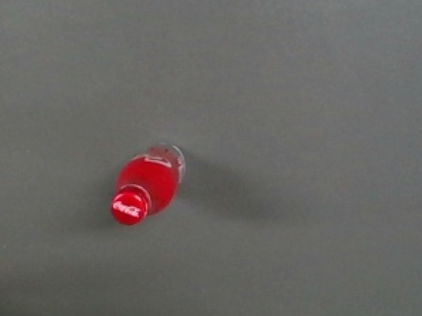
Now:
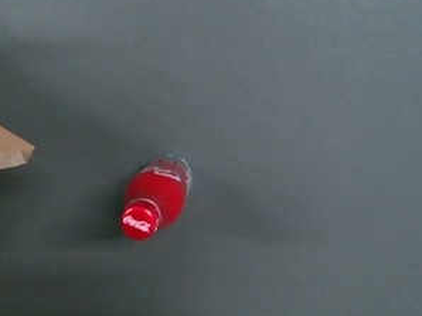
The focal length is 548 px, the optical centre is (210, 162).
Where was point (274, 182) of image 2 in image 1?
[265, 166]
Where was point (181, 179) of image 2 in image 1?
[173, 165]
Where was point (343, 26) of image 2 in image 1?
[329, 9]
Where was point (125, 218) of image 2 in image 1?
[115, 204]
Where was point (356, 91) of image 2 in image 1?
[344, 73]
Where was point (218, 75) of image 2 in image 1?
[207, 62]
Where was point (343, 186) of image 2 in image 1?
[334, 168]
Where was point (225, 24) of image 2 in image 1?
[212, 11]
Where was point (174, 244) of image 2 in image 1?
[170, 230]
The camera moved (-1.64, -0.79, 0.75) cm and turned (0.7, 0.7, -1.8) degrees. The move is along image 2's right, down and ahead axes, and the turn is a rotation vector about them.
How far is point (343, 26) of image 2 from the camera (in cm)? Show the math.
Same point in image 1: (329, 9)
Lens distortion: small
Corrected for the turn = (329, 9) rotated by (-0.7, -0.7, 1.8) degrees = (326, 20)
Parallax in x = 326 − 343 = -17 px
Pixels from centre = 326 − 210 = 116 px
Depth = (focal length × move right − pixels from centre × move ahead) / parallax = (548 × (-1.64) − 116 × 0.75) / (-17) = (-898.72 − 87) / (-17) = -985.72 / (-17) = 58.0 cm
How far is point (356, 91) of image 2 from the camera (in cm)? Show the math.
Same point in image 1: (344, 73)
Lens distortion: small
Corrected for the turn = (344, 73) rotated by (-0.7, -0.7, 1.8) degrees = (339, 84)
Parallax in x = 339 − 356 = -17 px
Pixels from centre = 339 − 210 = 129 px
Depth = (focal length × move right − pixels from centre × move ahead) / parallax = (548 × (-1.64) − 129 × 0.75) / (-17) = (-898.72 − 96.75) / (-17) = -995.47 / (-17) = 58.6 cm
